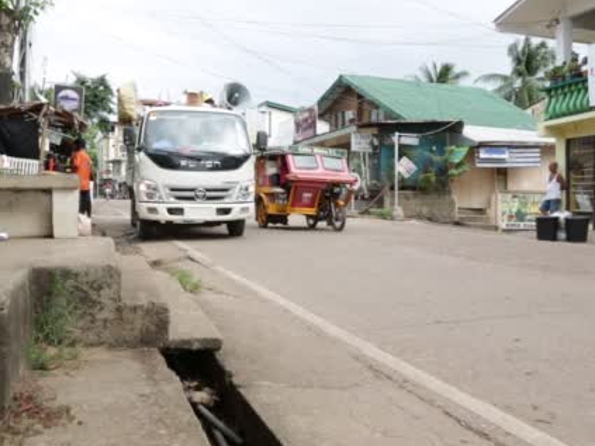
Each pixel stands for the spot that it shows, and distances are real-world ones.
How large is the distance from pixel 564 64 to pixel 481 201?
1022cm

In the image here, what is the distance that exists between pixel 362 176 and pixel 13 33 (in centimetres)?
1716

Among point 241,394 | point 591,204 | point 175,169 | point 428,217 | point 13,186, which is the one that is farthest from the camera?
point 428,217

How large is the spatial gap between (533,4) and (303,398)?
63.8ft

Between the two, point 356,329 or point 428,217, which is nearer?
point 356,329

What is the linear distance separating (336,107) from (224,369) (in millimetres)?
31417

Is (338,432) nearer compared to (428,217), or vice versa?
(338,432)

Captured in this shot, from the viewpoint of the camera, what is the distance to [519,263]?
9137 mm

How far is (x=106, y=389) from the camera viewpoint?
9.94ft

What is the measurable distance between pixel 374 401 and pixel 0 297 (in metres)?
1.85

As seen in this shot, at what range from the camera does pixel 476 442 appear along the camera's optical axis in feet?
9.60

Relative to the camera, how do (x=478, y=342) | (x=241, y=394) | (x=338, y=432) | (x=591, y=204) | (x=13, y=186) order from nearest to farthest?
(x=338, y=432)
(x=241, y=394)
(x=478, y=342)
(x=13, y=186)
(x=591, y=204)

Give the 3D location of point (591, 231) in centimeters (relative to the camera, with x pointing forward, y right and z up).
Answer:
(1690, 749, -21)

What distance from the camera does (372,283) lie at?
24.0ft

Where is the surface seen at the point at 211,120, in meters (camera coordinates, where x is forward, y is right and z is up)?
(12.51, -1.60, 1.91)

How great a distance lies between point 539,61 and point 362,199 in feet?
57.4

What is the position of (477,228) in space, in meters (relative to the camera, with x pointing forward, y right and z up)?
(20.78, 5.62, -0.17)

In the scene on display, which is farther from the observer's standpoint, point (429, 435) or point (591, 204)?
point (591, 204)

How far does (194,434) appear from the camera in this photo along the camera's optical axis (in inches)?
103

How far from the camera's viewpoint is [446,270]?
8315 millimetres

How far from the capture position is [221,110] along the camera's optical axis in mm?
12714

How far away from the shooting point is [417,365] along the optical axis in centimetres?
415

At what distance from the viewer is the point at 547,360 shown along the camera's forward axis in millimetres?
4182
